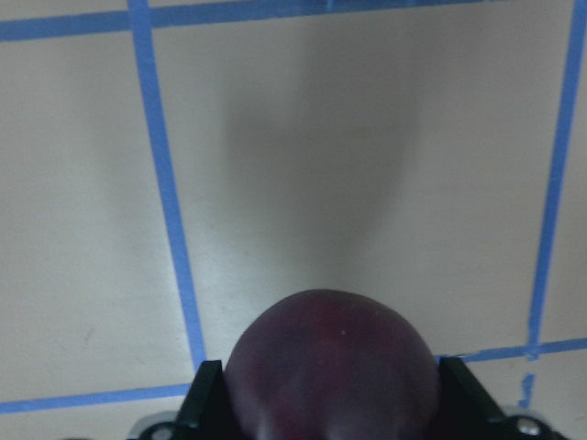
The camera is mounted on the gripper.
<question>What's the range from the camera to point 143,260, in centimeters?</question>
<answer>26.5</answer>
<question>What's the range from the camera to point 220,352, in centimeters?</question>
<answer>29.3</answer>
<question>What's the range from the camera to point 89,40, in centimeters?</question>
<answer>22.1</answer>
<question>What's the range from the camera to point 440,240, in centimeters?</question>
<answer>27.7</answer>
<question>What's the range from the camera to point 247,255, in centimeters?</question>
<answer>27.0</answer>
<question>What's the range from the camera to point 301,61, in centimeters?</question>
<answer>23.3</answer>
